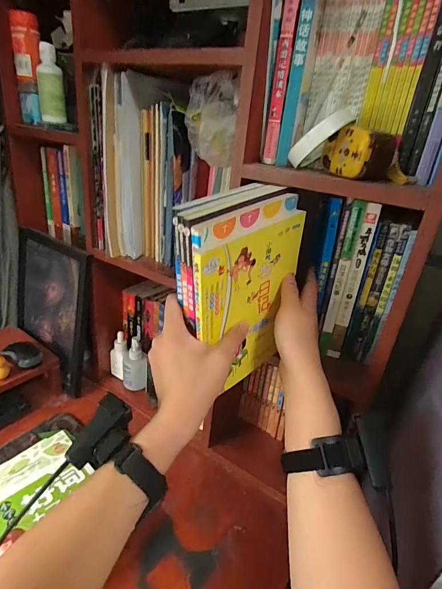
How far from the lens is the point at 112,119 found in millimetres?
557

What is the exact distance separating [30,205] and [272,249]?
2.038 ft

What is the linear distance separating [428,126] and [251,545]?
0.620 m

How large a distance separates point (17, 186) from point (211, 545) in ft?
2.526

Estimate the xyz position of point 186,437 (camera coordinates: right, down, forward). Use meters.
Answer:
(-0.036, 0.148, 0.363)

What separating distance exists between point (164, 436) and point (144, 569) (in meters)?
0.293

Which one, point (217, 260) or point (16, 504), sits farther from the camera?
point (16, 504)

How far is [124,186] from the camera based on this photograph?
60.4 centimetres

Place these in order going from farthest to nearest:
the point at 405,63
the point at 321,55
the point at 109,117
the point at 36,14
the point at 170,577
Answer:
1. the point at 36,14
2. the point at 109,117
3. the point at 170,577
4. the point at 321,55
5. the point at 405,63

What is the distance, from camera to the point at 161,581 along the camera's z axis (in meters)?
0.485

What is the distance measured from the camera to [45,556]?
0.287 meters

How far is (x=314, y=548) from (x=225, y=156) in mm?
466

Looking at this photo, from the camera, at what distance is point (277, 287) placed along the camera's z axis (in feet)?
1.527

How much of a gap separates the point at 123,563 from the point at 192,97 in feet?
2.183

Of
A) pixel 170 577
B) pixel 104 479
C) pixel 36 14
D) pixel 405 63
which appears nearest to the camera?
pixel 104 479

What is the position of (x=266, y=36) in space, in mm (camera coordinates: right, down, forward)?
(54, -301, 410)

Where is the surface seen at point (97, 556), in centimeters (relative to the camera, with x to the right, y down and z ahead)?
(-10.8, 23.0, 30.7)

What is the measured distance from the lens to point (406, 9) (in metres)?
0.383

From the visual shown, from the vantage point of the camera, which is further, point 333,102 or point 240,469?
point 240,469

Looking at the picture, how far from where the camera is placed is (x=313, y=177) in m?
0.438

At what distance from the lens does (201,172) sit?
0.590 m

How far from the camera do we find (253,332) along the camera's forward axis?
0.464 m

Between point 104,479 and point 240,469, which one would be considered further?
point 240,469
